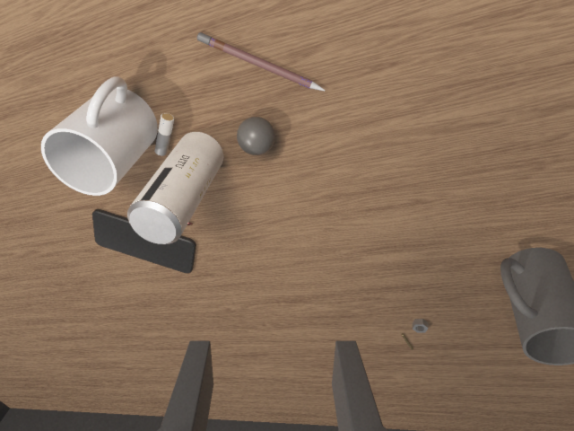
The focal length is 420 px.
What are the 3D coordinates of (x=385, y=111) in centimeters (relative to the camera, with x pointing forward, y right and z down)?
(41.3, 9.7, -10.2)

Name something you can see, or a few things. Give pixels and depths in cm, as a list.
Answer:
- can [176,189]: 39.3 cm
- phone [133,245]: 61.2 cm
- ball [256,136]: 41.7 cm
- nut [420,325]: 59.6 cm
- battery [164,134]: 46.6 cm
- mug [109,131]: 40.6 cm

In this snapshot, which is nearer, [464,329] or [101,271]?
[464,329]

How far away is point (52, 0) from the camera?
1.335 ft

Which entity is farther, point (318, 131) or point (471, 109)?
point (318, 131)

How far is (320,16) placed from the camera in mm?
368

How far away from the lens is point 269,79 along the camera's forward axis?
0.415 m

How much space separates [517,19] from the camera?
34.0 centimetres

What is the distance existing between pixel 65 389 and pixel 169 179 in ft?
2.987

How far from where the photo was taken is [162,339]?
789mm

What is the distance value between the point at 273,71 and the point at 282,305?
37.1cm

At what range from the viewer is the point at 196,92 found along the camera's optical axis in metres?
0.440

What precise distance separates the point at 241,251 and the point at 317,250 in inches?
4.24

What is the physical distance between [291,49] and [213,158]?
0.140 metres

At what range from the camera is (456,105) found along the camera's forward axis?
395 millimetres

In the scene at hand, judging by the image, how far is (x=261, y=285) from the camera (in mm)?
625

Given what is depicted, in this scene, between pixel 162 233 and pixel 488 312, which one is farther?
pixel 488 312

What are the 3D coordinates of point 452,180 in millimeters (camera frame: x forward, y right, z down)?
(447, 177, -37)
